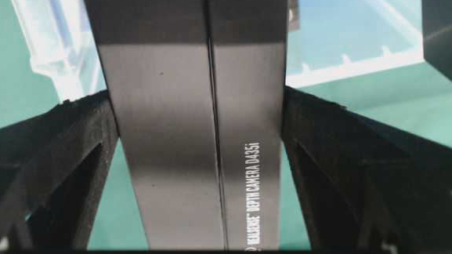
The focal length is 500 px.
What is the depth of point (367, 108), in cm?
57.7
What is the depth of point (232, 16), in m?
0.122
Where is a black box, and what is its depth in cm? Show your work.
Location: (186, 67)
Endpoints: (104, 72), (285, 72)
Size in the image = 285 - 104 = 181 px
True size ≈ 4.9 cm
Depth = focal length × true size / size in the image = 500 × 4.9 / 181 = 13.5 cm
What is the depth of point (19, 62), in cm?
49.6
